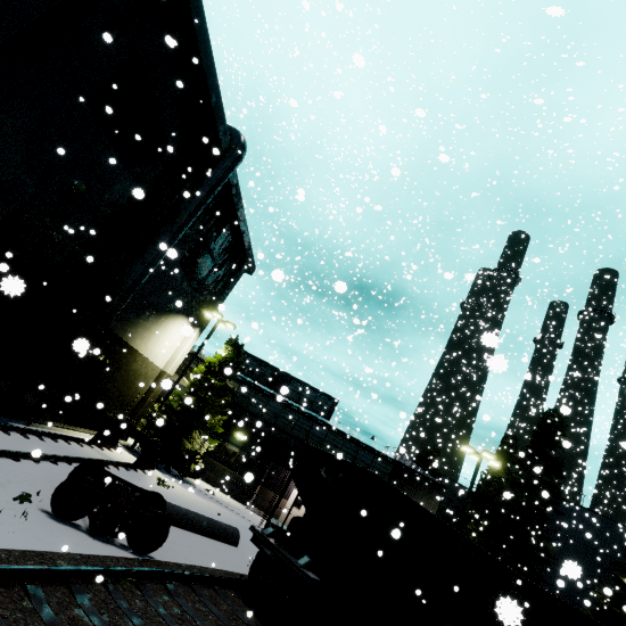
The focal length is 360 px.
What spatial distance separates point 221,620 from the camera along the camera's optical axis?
300 inches

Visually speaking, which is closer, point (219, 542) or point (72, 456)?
point (72, 456)

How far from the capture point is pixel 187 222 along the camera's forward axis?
55.8ft

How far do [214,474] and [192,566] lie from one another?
1688cm

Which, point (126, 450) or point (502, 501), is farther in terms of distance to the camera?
point (502, 501)

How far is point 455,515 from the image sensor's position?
165ft

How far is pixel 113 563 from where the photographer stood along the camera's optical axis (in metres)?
7.61

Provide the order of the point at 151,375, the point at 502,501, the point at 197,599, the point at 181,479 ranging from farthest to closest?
the point at 502,501
the point at 151,375
the point at 181,479
the point at 197,599

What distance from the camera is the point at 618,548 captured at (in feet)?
92.3

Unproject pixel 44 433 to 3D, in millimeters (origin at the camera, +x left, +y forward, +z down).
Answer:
(10321, 13883, 4646)

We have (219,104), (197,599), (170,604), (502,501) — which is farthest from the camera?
(502,501)

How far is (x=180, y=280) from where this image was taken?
22427mm

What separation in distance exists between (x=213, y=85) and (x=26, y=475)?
15.9m

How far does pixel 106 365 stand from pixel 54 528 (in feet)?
42.1

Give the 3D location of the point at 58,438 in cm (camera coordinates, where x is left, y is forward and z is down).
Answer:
(1034, 1464, 514)

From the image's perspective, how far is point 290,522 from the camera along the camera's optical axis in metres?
10.9

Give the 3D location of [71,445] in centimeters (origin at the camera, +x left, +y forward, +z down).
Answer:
(1001, 1490, 551)

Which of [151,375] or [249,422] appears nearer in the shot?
[151,375]

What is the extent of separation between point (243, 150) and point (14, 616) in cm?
1869

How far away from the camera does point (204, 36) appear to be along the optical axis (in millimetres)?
14466

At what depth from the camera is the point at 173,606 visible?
719 centimetres

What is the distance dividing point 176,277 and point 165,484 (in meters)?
11.4

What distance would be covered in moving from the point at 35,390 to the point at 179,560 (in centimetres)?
999
